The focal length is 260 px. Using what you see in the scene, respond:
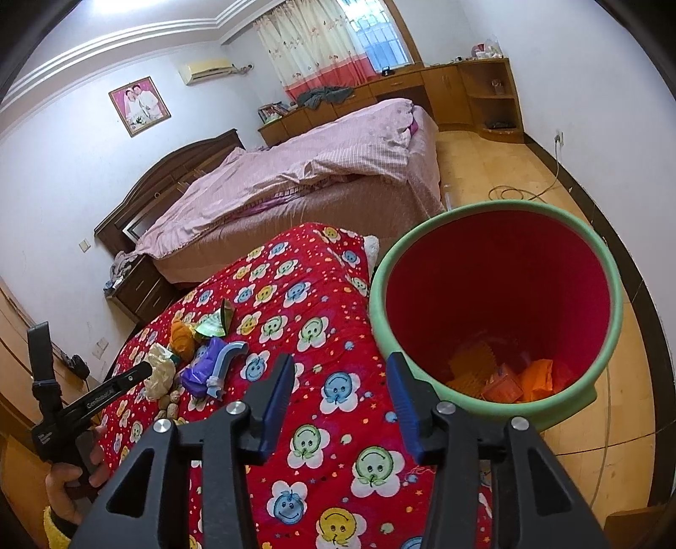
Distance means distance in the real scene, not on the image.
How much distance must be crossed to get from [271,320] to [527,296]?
339mm

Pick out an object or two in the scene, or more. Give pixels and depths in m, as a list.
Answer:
- red bin [499,296]: 0.320 m

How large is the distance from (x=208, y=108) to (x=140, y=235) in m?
1.828

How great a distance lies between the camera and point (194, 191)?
75.67 inches

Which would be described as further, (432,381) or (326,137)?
(326,137)

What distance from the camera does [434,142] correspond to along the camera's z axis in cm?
156.7

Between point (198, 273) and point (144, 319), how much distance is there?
65.4 centimetres

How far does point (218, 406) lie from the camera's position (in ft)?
0.773

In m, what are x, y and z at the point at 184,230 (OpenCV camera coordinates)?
(-0.950, -0.393, 1.366)

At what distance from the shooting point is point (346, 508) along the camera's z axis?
128 millimetres

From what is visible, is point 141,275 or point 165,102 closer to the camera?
point 141,275

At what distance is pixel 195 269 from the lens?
141.7 centimetres

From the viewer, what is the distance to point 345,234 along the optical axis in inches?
19.73

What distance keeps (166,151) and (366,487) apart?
9.572ft

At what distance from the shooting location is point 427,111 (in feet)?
7.413

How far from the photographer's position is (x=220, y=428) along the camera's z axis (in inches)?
2.55

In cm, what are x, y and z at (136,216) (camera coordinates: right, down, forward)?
(-173.1, -66.3, 164.3)

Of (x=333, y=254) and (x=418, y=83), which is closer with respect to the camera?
(x=333, y=254)
